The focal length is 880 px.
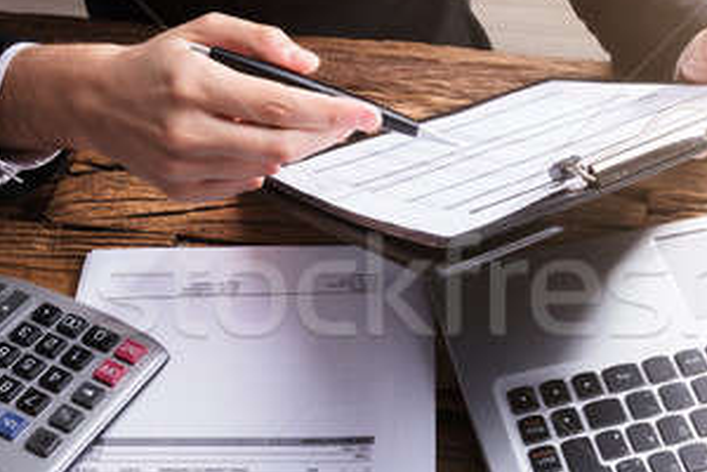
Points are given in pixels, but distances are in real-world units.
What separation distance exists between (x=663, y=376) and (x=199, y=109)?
0.34 meters

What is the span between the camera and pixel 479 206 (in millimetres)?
468

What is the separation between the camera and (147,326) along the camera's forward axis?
60 cm

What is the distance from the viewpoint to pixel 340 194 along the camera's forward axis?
53cm

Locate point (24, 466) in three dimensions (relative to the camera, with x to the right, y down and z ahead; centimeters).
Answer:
(-19, 13, 52)

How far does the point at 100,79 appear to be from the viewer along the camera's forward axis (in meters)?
0.64

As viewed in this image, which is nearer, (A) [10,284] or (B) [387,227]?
(B) [387,227]

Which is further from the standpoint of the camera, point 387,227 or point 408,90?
point 408,90

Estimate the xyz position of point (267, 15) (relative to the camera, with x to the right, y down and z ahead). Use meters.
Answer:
(-0.08, -0.22, 0.91)

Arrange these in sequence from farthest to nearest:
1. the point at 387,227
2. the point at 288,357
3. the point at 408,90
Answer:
the point at 408,90 > the point at 288,357 > the point at 387,227

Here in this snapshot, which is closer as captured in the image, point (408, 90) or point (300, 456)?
point (300, 456)

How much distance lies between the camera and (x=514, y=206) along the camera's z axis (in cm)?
45

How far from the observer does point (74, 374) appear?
1.84ft

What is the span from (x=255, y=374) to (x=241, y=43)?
0.23 m

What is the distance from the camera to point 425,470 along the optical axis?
0.51 meters

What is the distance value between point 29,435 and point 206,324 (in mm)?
129

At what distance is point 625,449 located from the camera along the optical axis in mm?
476

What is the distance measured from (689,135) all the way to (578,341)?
0.47 feet

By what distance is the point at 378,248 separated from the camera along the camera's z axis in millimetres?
513

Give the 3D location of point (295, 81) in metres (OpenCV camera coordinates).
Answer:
(-0.04, -0.10, 0.60)

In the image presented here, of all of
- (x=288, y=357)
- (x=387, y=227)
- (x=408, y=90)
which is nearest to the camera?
(x=387, y=227)

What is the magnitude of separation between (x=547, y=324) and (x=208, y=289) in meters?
0.24

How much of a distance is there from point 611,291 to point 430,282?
0.12 m
